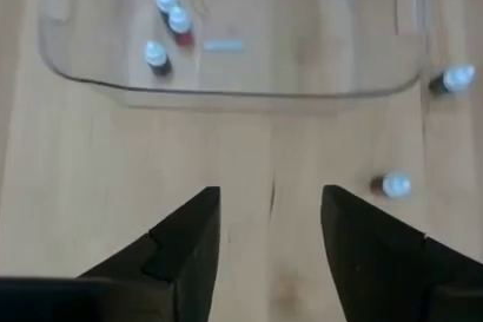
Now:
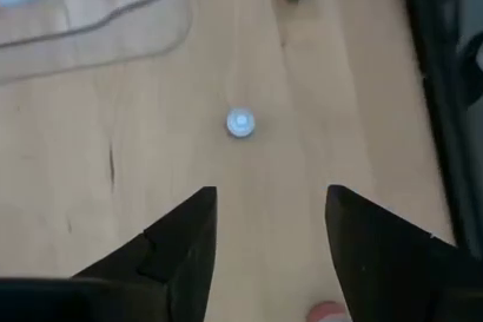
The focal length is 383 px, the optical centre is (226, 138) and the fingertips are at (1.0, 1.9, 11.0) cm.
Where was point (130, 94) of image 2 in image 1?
[296, 143]
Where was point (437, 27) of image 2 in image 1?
out of view
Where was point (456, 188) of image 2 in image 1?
out of view
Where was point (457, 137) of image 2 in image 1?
out of view
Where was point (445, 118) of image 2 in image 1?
out of view
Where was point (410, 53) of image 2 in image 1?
out of view
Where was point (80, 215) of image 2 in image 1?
[240, 231]
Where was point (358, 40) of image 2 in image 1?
[482, 137]
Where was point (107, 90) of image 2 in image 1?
[279, 136]
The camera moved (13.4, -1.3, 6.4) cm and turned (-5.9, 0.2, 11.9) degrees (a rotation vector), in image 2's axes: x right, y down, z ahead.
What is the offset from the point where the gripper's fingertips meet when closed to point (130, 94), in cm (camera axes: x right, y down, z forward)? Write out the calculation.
Same point in image 1: (296, 143)
Lens distortion: small
Without the rotation = (296, 143) rotated by (5.9, -0.2, -11.9) degrees = (290, 89)
Parallax in x = 290 - 130 = 160 px
Pixels from centre = 290 - 226 = 64 px
Depth = (focal length · move right - pixels from centre · move ahead) / parallax = (383 · 13.4 - 64 · 6.4) / 160 = (5132.2 - 409.6) / 160 = 4722.6 / 160 = 29.5 cm
Right of the camera = (x - centre x) · depth / focal length = (130 - 226) · 29.5 / 383 = -7.4 cm
Down from the camera = (y - centre y) · depth / focal length = (94 - 138) · 29.5 / 383 = -3.4 cm
From the fingertips = (right, down, depth) - fingertips = (-7.4, -3.4, 29.5) - (1.0, 1.9, 11.0) = (-8.4, -5.3, 18.5) cm
Would the fingertips close on that exact spot? no
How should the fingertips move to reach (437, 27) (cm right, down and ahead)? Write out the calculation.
Same point in image 1: out of view, so can't triangulate
Depth ≈ 28.8 cm
Right of the camera ≈ 16.1 cm
Down from the camera ≈ -8.4 cm
From the fingertips = (right, down, depth) - fingertips = (16.1, -8.4, 28.8) - (1.0, 1.9, 11.0) = (15.1, -10.3, 17.8) cm
Would the fingertips close on that exact spot? no
